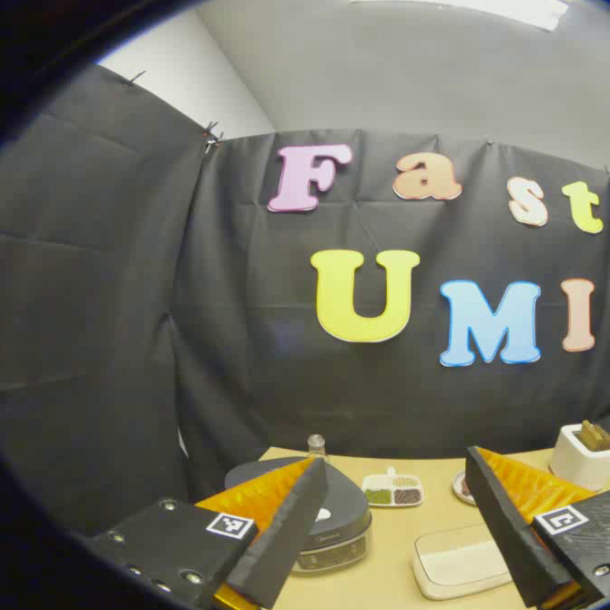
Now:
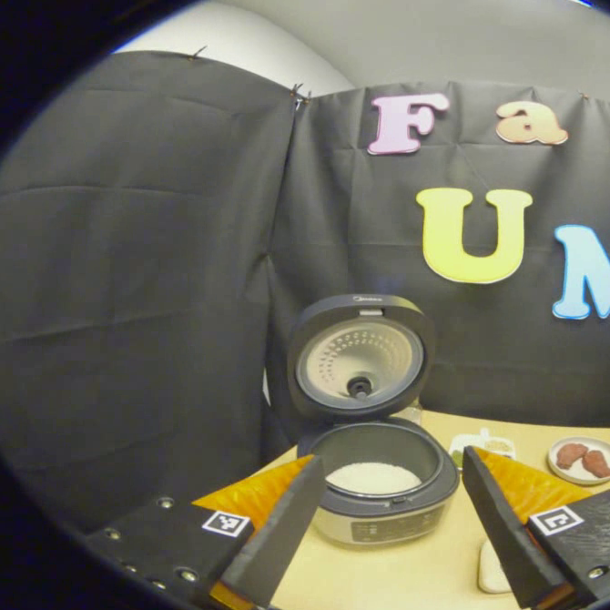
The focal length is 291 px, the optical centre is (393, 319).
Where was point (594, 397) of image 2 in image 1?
[490, 430]
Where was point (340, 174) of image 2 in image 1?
[239, 232]
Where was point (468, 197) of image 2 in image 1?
[359, 259]
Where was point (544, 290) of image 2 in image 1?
[432, 342]
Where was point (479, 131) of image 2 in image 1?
[376, 187]
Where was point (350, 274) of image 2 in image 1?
[248, 336]
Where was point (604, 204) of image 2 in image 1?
[490, 256]
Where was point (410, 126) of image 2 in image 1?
[311, 181]
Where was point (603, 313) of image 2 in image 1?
[487, 358]
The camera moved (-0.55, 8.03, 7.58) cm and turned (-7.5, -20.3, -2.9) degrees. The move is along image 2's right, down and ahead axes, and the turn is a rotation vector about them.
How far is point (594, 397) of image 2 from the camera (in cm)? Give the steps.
Same point in image 1: (490, 430)
Lens distortion: too large to triangulate
Estimated depth ≈ 75.8 cm
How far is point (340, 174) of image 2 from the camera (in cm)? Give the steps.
Same point in image 1: (239, 232)
Lens distortion: too large to triangulate
Estimated depth ≈ 93.8 cm
